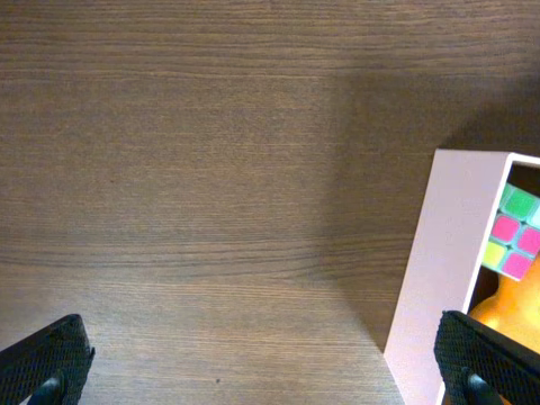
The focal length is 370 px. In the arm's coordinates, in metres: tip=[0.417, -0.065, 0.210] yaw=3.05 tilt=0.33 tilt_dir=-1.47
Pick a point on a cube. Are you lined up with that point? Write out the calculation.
Cube: at (519, 230)
Where the gripper would land: (282, 210)
Gap right in the image ~ 0.161 m
Gap up in the image ~ -0.001 m
Image right, in the arm's axes = (cos(yaw), sin(yaw)) = (cos(3.05), sin(3.05)) = (-0.996, 0.091)
Image up, in the arm's axes = (-sin(yaw), cos(yaw)) = (-0.091, -0.996)
Move = gap right * image right + gap up * image up = 0.161 * (-0.996, 0.091) + (-0.001) * (-0.091, -0.996) = (-0.160, 0.016) m
Goal = tip + move = (0.417, -0.065) + (-0.160, 0.016) = (0.257, -0.049) m
Length of the move = sqrt((-0.160)**2 + 0.016**2) = 0.161 m
Lined up (within 0.02 m)? 0.161 >= 0.02, so no
